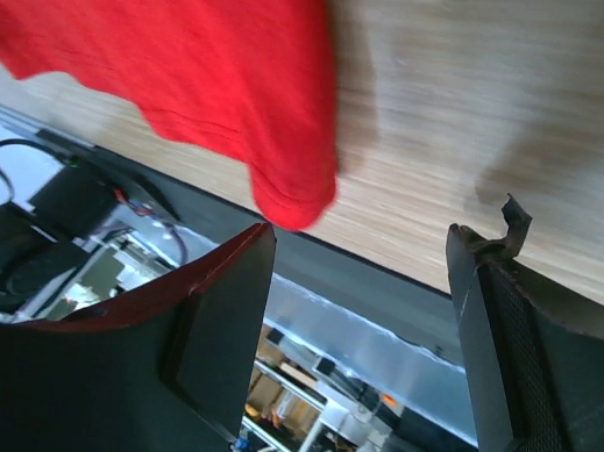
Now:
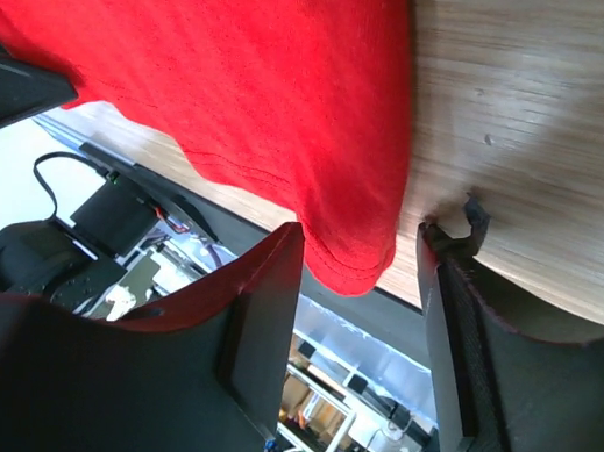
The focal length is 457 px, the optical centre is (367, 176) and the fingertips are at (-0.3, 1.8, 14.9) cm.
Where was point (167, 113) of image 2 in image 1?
[121, 70]
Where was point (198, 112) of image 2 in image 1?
[150, 66]
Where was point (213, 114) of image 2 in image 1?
[164, 67]
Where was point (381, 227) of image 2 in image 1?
[318, 154]
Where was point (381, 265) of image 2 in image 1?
[322, 198]
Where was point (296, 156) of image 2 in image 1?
[240, 100]
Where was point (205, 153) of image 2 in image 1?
[160, 110]
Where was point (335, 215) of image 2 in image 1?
[278, 151]
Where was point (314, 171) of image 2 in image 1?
[257, 110]
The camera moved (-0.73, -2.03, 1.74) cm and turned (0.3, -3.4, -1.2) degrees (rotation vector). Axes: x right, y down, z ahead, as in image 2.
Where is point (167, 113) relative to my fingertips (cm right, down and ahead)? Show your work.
Same point in image 1: (121, 70)
Lens distortion: small
With the camera's turn undone = (121, 70) rotated by (-0.3, 3.4, 1.2) degrees = (157, 71)
Shift in y = 71 - 113 = -42 px
Pixels from centre = 71 - 176 = -105 px
Depth = (focal length * move down - pixels from centre * move ahead) / shift = (457 * (-2.03) - (-105) * 1.74) / (-42) = (-927.71 - (-182.7)) / (-42) = -745.01 / (-42) = 17.7 cm
Right of the camera = (x - centre x) * depth / focal length = (167 - 367) * 17.7 / 457 = -7.7 cm
Down from the camera = (y - centre y) * depth / focal length = (113 - 176) * 17.7 / 457 = -2.4 cm
Offset = (right, down, depth) - fingertips = (-7.7, -2.4, 17.7) - (-0.3, 1.8, 14.9) = (-7.4, -4.2, 2.8) cm
Would closing now pinch that exact spot? no
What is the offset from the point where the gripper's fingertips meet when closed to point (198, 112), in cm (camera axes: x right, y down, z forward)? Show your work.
Same point in image 1: (150, 66)
Lens distortion: small
With the camera's turn undone = (150, 66) rotated by (-0.3, 3.4, 1.2) degrees = (185, 67)
Shift in y = 67 - 112 = -45 px
Pixels from centre = 67 - 176 = -109 px
Depth = (focal length * move down - pixels from centre * move ahead) / shift = (457 * (-2.03) - (-109) * 1.74) / (-45) = (-927.71 - (-189.66)) / (-45) = -738.05 / (-45) = 16.4 cm
Right of the camera = (x - centre x) * depth / focal length = (198 - 367) * 16.4 / 457 = -6.1 cm
Down from the camera = (y - centre y) * depth / focal length = (112 - 176) * 16.4 / 457 = -2.3 cm
Offset = (right, down, depth) - fingertips = (-6.1, -2.3, 16.4) - (-0.3, 1.8, 14.9) = (-5.8, -4.1, 1.5) cm
Would closing now pinch that exact spot? no
